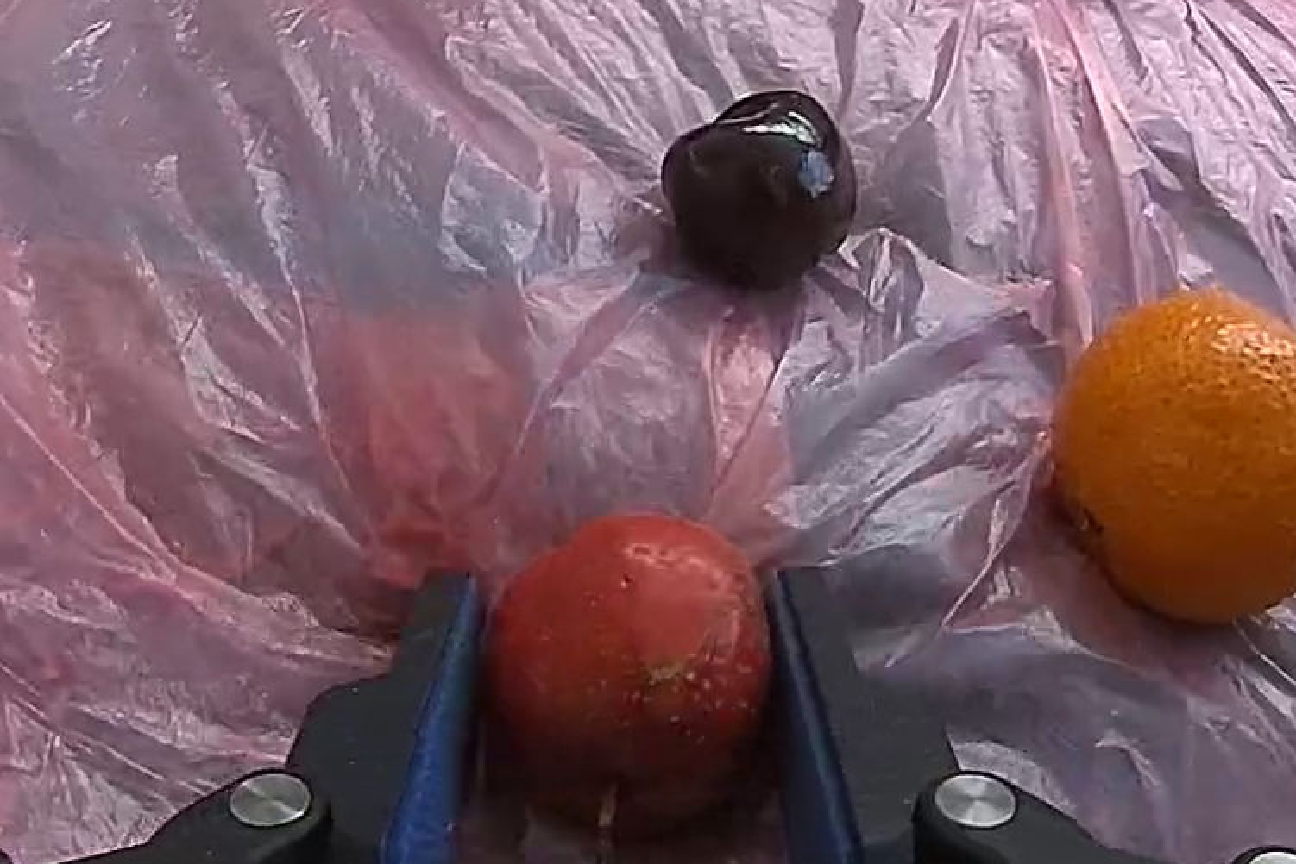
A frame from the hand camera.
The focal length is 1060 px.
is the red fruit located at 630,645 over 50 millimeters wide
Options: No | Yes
No
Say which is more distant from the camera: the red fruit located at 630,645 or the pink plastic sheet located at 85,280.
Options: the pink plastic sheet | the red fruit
the pink plastic sheet
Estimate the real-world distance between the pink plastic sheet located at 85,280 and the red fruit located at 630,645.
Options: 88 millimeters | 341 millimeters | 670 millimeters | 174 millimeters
88 millimeters
